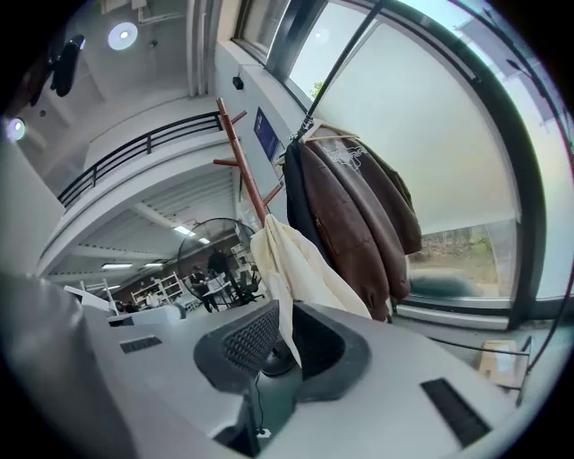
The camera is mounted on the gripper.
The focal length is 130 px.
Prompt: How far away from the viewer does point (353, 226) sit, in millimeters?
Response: The camera is 390 mm from point (353, 226).

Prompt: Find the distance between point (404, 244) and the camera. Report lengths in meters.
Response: Estimated at 0.517 m.

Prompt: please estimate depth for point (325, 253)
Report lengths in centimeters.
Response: About 43.3 cm from the camera.

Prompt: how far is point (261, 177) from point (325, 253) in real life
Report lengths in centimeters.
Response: Looks like 146.5 cm.

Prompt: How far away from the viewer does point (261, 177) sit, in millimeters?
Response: It's 1602 mm away.

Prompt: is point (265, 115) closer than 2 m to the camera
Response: Yes.

